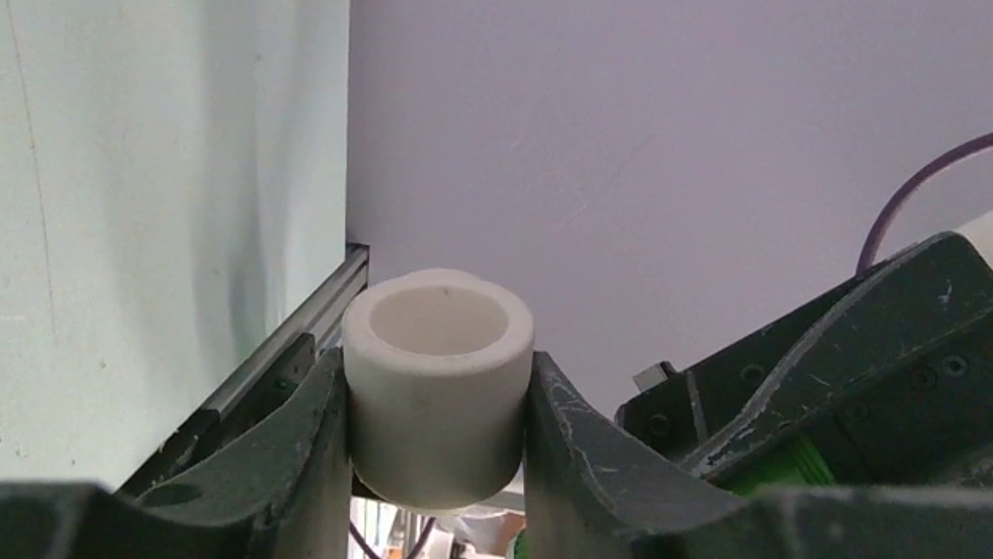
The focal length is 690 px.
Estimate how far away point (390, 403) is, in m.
0.110
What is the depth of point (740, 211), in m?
0.731
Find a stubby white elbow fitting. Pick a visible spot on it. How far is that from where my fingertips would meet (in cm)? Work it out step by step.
Where the fingertips would meet: at (443, 365), depth ~ 14.9 cm
Stubby white elbow fitting: at (438, 328), depth ~ 12.9 cm
Forward = object depth - fingertip depth = 12.9 - 14.9 = -2.0 cm
Right of the fingertips ~ -0.1 cm
Down from the fingertips ~ -0.9 cm
Total distance = sqrt(forward**2 + right**2 + down**2) = sqrt((-2.0)**2 + (-0.1)**2 + (-0.9)**2) = 2.2 cm
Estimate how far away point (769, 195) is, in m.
0.721
